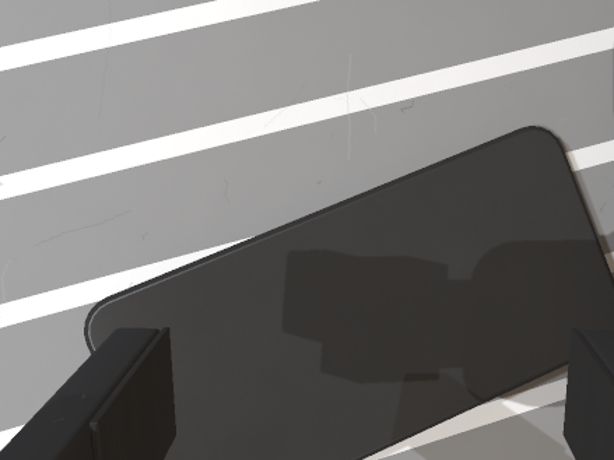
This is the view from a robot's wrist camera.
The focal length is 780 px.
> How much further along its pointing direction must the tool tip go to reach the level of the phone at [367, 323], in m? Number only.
0.081
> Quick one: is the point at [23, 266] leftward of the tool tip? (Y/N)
Y.
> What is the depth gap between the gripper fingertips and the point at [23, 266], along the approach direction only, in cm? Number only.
7.9
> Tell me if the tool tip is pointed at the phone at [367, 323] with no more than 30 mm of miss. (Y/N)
Y.
